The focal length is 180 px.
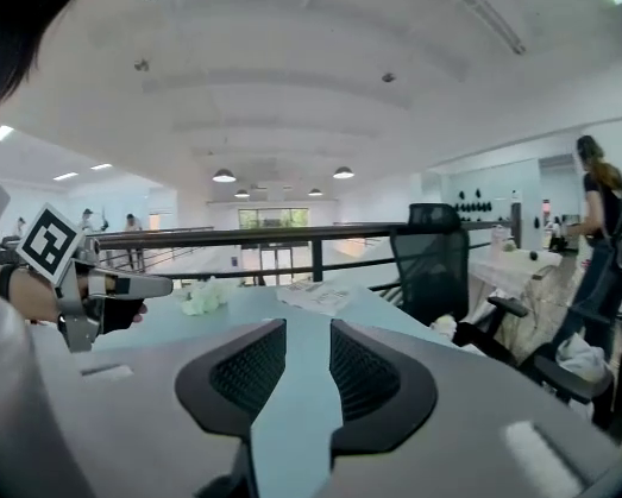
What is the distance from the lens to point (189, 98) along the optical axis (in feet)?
7.69

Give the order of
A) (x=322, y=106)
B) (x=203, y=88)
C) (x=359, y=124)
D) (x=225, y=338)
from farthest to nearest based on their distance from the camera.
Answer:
(x=359, y=124) → (x=322, y=106) → (x=203, y=88) → (x=225, y=338)

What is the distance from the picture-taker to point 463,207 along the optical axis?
4.12 m

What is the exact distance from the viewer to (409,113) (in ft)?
10.71

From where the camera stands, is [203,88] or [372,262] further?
[203,88]

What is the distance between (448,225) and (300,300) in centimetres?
93.6

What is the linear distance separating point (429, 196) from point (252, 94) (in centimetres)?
506.0

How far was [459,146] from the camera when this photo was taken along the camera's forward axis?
246.1 centimetres

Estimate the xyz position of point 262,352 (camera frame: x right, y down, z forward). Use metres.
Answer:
(-0.025, 0.055, 0.087)

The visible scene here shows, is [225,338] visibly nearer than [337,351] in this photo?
Yes

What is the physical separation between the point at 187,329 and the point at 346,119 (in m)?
4.84

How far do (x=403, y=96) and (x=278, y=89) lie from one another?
2598 mm

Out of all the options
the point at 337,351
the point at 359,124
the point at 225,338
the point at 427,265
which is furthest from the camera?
the point at 359,124

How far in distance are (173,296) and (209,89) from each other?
377.5 cm

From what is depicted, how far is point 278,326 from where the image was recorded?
10.1 centimetres

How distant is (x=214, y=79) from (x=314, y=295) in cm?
380.0

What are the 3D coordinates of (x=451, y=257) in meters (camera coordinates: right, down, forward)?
(0.813, 0.063, 0.900)

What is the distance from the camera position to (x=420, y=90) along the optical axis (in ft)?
8.20

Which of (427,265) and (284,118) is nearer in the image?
(427,265)

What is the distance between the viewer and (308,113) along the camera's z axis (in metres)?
3.42

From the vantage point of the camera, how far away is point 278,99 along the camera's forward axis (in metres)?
2.90

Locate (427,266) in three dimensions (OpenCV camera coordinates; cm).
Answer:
(65.3, 11.0, 91.7)

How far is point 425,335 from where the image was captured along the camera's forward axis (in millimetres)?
411
